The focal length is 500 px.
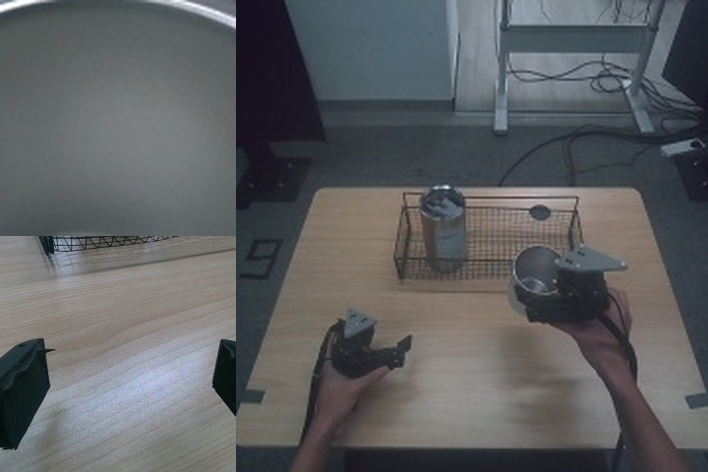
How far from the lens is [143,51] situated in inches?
3.85

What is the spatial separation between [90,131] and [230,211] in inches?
1.28

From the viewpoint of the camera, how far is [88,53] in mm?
98

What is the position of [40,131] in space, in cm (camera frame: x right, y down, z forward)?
(-1.6, 0.3, 10.2)

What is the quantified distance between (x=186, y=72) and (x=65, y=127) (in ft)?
0.087

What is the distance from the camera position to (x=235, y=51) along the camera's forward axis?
9.3cm

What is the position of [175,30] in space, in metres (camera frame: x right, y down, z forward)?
(0.010, -0.016, 0.095)

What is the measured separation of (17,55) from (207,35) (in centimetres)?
3.5

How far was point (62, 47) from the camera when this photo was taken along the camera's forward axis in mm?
96

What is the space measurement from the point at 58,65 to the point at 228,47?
1.22 inches

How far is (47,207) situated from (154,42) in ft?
0.148

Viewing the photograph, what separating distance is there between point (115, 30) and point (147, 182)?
0.112 feet

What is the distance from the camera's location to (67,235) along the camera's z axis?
120mm

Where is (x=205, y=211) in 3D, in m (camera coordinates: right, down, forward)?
(0.018, 0.020, 0.104)

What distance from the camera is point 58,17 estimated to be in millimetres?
93

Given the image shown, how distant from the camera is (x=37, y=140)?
103 millimetres

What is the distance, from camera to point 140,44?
9.7 cm

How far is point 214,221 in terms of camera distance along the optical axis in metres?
0.103
